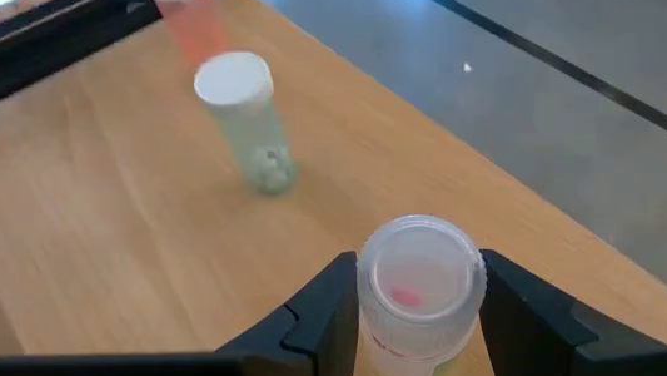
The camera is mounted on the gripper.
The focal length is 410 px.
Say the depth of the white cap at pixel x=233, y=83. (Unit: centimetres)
Around 13.7 cm.
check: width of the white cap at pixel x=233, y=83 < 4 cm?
Yes.
